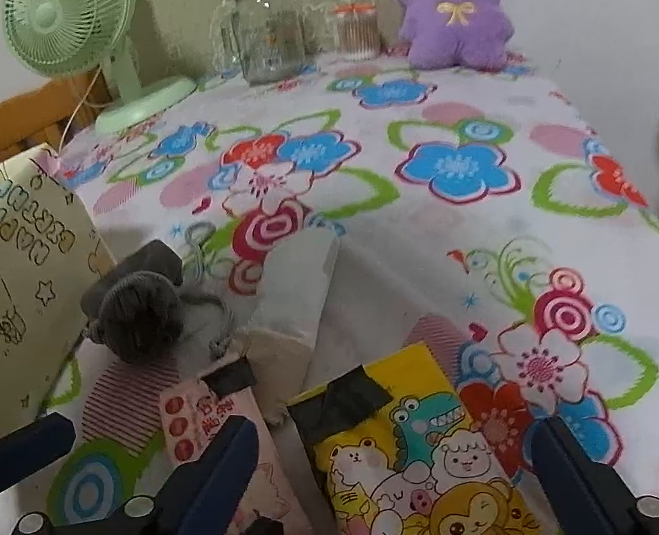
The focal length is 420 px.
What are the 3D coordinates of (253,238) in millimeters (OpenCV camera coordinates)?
(-45, -17, 239)

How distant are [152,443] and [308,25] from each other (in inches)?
24.08

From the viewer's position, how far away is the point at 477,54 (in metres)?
0.42

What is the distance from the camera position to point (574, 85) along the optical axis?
0.54 metres

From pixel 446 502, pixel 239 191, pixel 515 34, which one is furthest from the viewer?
pixel 515 34

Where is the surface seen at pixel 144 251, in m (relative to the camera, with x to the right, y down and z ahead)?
(-0.095, -0.010, 0.197)

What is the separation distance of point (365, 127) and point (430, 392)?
26.2 cm

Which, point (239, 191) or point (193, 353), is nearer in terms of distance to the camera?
point (193, 353)

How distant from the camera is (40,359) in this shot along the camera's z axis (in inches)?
6.93

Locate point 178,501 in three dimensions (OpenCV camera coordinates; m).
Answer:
(-0.033, 0.046, 0.071)

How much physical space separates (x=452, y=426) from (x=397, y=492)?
0.03 m

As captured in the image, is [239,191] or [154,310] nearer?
[154,310]

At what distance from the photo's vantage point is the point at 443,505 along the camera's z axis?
0.09 m

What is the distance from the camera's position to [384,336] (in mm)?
169

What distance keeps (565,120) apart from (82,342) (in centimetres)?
39.7

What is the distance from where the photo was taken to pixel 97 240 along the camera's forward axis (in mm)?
222

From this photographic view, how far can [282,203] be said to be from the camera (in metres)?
0.26

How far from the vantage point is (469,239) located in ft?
0.67

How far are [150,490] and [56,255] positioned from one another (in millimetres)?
133

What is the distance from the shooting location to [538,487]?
0.11 meters

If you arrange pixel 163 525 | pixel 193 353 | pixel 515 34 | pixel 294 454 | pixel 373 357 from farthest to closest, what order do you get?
pixel 515 34 → pixel 193 353 → pixel 373 357 → pixel 294 454 → pixel 163 525

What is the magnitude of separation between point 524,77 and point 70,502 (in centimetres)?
53.1

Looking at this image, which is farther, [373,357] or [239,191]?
[239,191]
